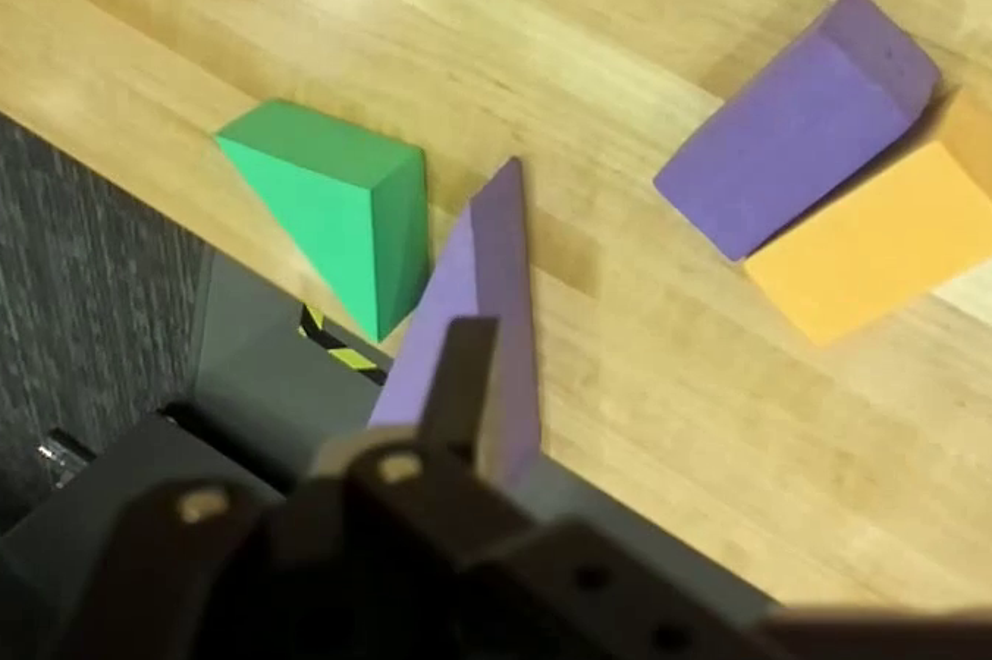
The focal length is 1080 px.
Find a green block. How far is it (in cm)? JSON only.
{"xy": [336, 179], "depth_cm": 39.2}
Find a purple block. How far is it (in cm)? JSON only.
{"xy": [838, 94], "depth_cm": 28.5}
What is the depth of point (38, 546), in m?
2.138
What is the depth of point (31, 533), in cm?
214.6
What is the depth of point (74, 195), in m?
2.264
